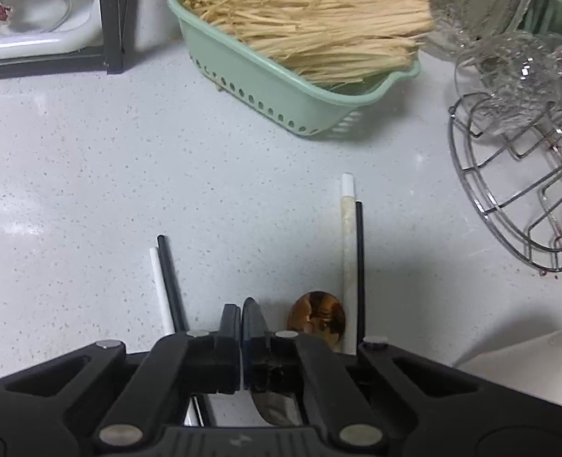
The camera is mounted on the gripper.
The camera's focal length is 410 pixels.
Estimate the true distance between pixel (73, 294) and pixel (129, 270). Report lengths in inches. Roughly 1.2 in.
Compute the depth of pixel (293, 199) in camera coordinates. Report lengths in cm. Roughly 23.4 cm.
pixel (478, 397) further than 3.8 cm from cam Yes.
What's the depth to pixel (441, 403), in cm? Roughly 6.9 cm.
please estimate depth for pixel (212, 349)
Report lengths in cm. Roughly 10.5 cm.
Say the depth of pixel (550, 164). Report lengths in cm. Roughly 32.0 cm.
